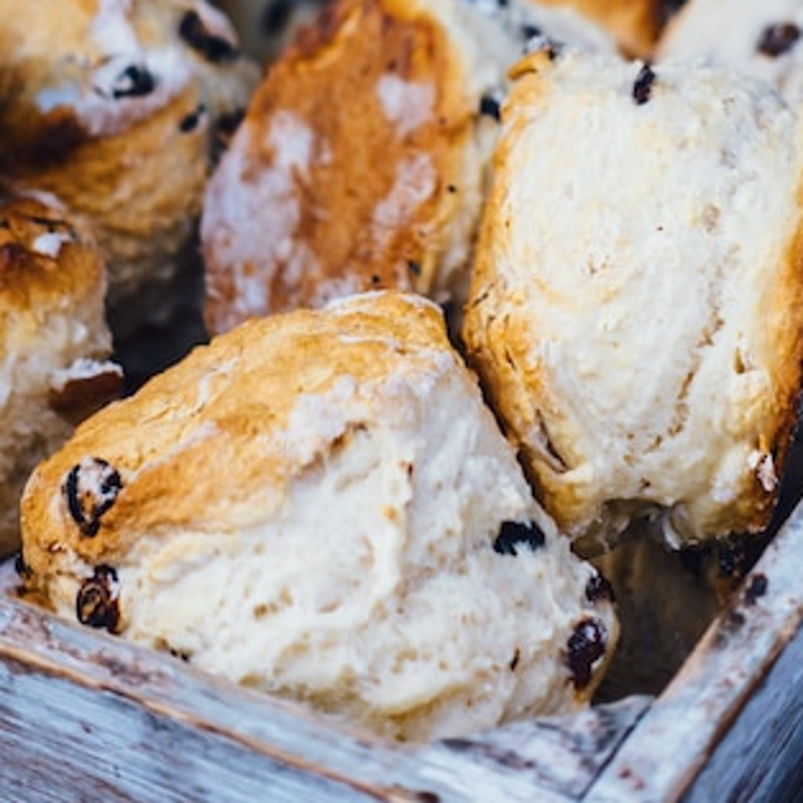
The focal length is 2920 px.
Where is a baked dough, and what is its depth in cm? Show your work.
Pixel: (326, 530)
Edges: (65, 448), (612, 622)
Size in pixels = √((612 - 65)² + (622 - 448)²) = 574 px
Real size ≈ 7.0 cm
Depth = focal length · real size / size in pixels = 2920 · 7.0 / 574 = 35.6 cm
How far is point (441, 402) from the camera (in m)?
0.363
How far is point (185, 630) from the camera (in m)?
0.354
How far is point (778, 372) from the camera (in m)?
0.371
